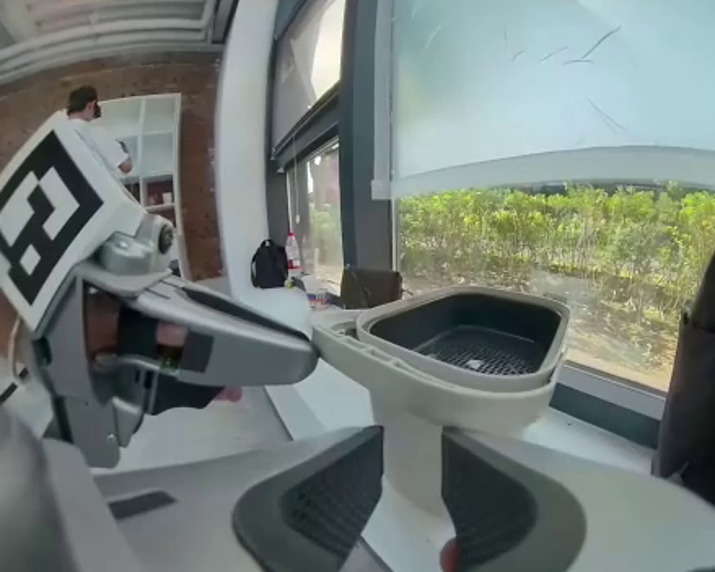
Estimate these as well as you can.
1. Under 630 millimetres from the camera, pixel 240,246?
No.
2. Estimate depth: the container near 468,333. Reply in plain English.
About 320 millimetres.
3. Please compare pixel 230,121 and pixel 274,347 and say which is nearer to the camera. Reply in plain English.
Pixel 274,347, I think.
